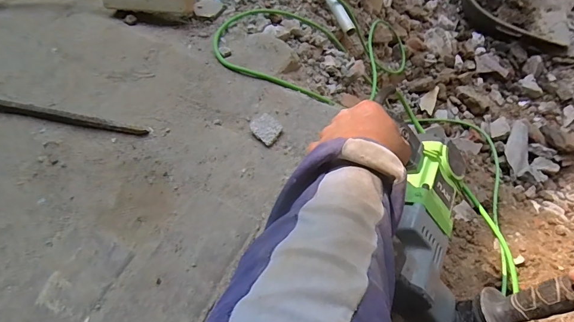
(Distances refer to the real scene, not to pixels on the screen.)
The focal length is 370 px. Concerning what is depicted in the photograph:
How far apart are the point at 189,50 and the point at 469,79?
2.869 ft

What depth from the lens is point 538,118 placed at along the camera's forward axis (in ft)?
3.442

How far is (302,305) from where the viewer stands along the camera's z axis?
166 millimetres

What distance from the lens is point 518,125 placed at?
0.976 m

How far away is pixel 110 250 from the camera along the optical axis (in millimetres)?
451

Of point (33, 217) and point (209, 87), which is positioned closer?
point (33, 217)

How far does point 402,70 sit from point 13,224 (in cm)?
94.3

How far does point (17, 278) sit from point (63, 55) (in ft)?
1.263

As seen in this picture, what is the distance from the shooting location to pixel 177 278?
43.1 cm

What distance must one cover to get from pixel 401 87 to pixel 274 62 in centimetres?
53.7

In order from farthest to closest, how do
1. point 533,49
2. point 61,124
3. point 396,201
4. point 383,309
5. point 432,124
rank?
point 533,49, point 432,124, point 61,124, point 396,201, point 383,309

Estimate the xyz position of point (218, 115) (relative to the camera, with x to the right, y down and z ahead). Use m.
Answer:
(-0.103, -0.069, 0.572)

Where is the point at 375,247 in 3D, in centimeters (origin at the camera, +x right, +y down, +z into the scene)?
(5.3, 5.2, 21.2)

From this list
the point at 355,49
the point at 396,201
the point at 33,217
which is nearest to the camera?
the point at 396,201

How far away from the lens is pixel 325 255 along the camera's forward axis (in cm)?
19.4

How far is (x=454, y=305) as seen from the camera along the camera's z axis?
1.531ft

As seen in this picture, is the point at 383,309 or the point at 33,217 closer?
the point at 383,309

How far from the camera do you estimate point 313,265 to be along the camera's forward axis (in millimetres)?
188

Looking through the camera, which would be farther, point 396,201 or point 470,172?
point 470,172

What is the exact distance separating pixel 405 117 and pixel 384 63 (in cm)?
16.1

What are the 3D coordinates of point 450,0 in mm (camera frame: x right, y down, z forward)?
(595, -581, 1312)

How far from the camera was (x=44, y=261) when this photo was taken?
1.450 feet

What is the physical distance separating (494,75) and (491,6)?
1.117ft
